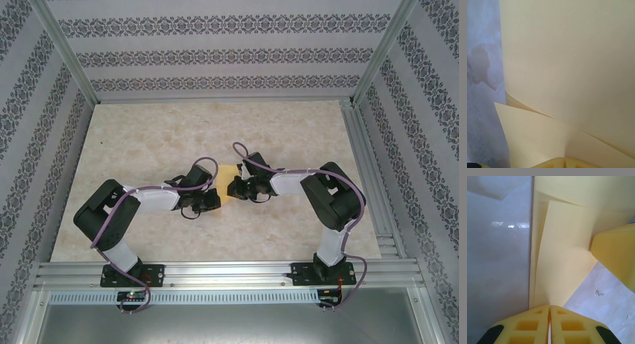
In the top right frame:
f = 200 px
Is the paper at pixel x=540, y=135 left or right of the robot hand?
left

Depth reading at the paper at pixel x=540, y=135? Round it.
10 centimeters

